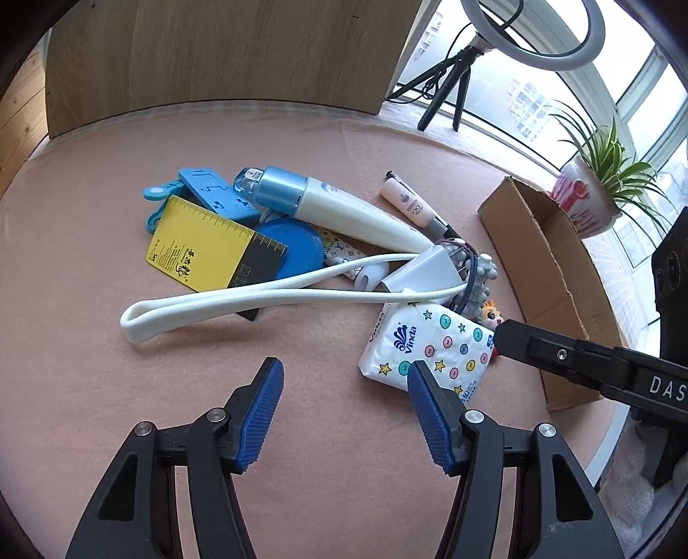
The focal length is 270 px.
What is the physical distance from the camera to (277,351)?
0.486 ft

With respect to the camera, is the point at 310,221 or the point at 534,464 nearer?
the point at 534,464

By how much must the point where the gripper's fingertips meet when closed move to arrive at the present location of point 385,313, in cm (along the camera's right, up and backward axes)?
(2.3, 2.3, -2.1)

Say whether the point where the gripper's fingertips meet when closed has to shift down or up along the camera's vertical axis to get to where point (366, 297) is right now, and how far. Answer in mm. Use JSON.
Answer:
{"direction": "up", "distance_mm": 32}

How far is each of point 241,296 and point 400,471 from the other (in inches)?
5.51

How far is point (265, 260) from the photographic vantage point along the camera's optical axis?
15.3cm

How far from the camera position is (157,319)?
0.378 ft

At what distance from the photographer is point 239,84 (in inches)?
9.85

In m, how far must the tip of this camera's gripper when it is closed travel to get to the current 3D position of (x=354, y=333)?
0.040

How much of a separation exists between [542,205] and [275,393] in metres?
0.404

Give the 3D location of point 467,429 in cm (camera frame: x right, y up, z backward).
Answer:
(3.8, -4.3, -6.9)

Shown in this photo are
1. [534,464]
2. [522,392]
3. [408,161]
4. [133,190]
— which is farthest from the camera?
[408,161]

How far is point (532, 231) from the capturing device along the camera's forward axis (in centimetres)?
21.3

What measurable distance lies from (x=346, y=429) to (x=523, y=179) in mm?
599

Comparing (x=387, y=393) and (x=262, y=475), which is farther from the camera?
(x=387, y=393)

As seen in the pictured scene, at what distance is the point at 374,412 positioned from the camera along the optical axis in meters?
0.148

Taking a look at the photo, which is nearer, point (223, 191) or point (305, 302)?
point (305, 302)

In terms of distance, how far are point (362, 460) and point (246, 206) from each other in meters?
0.186

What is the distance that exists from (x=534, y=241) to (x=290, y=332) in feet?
0.789

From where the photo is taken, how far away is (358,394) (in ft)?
0.495

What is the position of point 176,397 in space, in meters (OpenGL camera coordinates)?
(-0.093, -0.057, -0.116)

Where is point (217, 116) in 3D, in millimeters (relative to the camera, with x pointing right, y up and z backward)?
(-152, 210, -235)

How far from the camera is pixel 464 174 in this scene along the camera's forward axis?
33.3 centimetres

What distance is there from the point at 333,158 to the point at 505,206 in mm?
194

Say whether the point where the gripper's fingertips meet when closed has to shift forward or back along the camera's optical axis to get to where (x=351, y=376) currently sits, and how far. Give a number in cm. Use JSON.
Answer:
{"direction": "forward", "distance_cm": 2.4}

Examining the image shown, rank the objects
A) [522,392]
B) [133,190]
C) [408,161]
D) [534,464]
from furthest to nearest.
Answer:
1. [408,161]
2. [522,392]
3. [133,190]
4. [534,464]

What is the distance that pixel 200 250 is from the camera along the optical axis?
0.485ft
